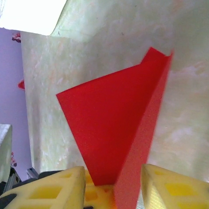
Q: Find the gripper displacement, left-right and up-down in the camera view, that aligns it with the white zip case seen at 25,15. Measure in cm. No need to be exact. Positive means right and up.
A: [-14, 9]
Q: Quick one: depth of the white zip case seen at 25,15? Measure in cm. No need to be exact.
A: 29
